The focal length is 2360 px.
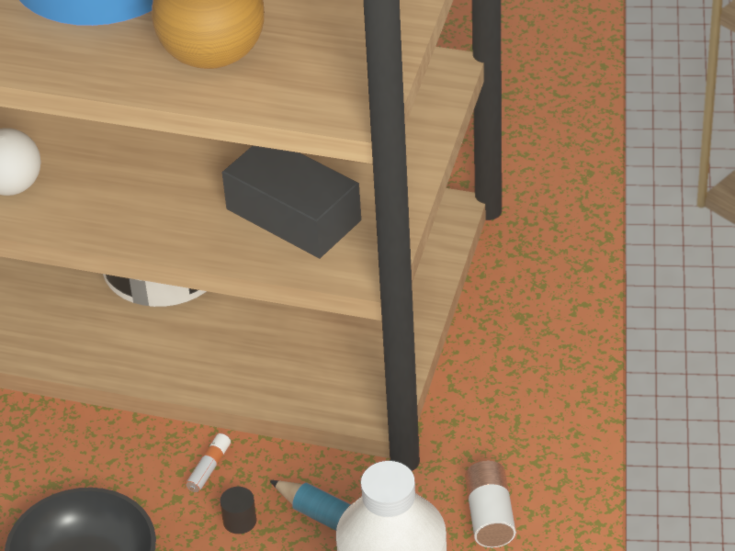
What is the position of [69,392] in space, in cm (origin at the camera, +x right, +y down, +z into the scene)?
(-19.9, 7.8, 157.9)

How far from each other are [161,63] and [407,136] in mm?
207

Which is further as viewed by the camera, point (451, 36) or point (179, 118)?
point (451, 36)

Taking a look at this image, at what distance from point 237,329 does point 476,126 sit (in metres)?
0.216

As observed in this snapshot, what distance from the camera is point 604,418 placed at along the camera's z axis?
1.554 meters

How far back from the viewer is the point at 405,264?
4.575 ft

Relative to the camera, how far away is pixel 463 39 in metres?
1.827

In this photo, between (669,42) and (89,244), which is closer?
(89,244)

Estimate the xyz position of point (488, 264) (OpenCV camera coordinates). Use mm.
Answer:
(85, -8, 1657)

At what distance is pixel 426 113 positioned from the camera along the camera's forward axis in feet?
5.084

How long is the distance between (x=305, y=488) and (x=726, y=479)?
4.069 feet

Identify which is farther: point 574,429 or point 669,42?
point 669,42

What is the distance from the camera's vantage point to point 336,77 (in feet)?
4.523

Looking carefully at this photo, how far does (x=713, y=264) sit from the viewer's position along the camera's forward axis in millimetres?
2890

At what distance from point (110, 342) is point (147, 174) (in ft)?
0.457

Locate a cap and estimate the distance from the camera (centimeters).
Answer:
(238, 510), 148.6 centimeters

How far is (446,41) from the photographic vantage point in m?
1.826

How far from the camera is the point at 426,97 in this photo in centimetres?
156.0
